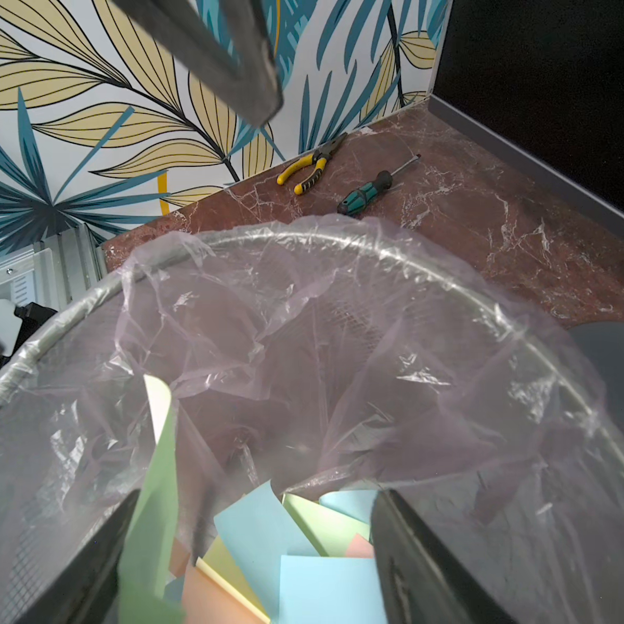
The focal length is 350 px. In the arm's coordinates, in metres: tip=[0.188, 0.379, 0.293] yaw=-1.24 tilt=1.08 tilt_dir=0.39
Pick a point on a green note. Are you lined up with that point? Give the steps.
Green note: pixel (153, 512)
Going straight down, the gripper lands at: (291, 546)
Gap right in the picture ≈ -0.026 m
Gap up in the picture ≈ -0.003 m
Picture right, in the arm's axes = (cos(yaw), sin(yaw)) = (cos(-1.24), sin(-1.24)) = (0.325, -0.946)
Picture up, in the arm's axes = (-sin(yaw), cos(yaw)) = (0.946, 0.325)
Move = gap right × picture right + gap up × picture up = -0.026 × (0.325, -0.946) + (-0.003) × (0.946, 0.325) = (-0.011, 0.024) m
Target = tip + move = (0.188, 0.379) + (-0.011, 0.024) = (0.177, 0.403) m
Length of the move = √((-0.011)² + 0.024²) = 0.026 m
Lined up (within 0.02 m)? 0.026 ≥ 0.02, so no
